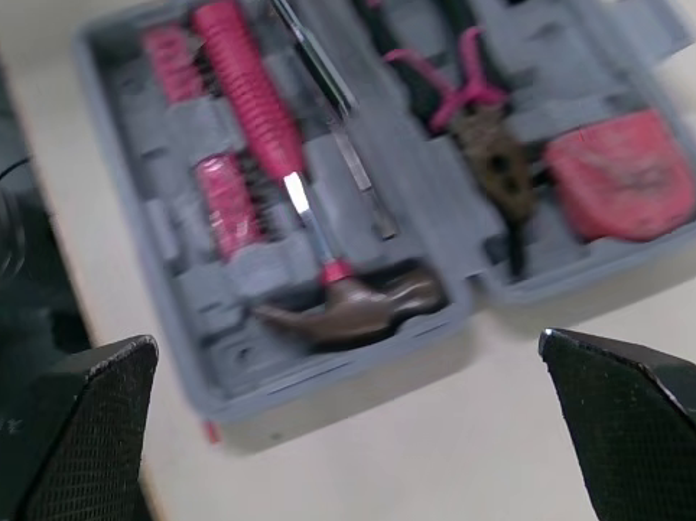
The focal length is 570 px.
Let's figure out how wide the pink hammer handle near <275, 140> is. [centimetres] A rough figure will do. Around 2 cm, I'd say.
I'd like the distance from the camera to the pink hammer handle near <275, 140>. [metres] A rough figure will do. Depth: 0.25 m.
